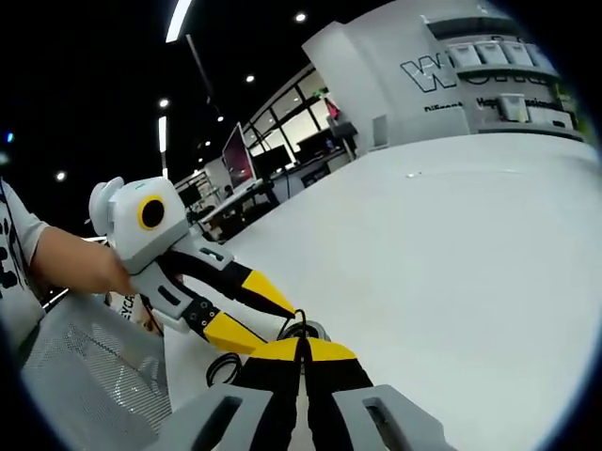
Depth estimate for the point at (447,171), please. 13.2 inches.
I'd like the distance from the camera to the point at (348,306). Approximately 6.7 inches.
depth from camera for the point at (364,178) Looks like 21.8 inches.
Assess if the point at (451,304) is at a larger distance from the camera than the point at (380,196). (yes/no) no
